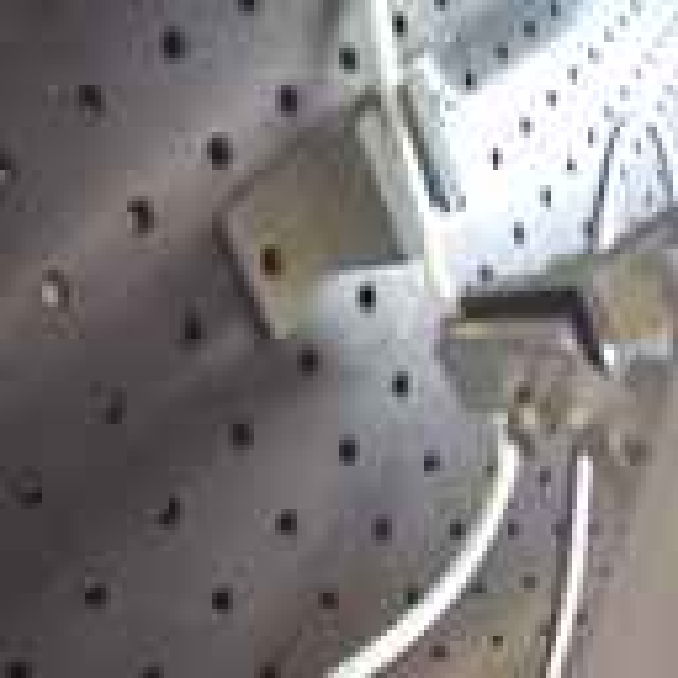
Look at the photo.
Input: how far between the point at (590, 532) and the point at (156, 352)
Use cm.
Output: About 22.5 cm.
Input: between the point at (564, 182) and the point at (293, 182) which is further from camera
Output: Probably the point at (564, 182).
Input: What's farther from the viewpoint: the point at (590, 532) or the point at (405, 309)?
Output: It would be the point at (590, 532).
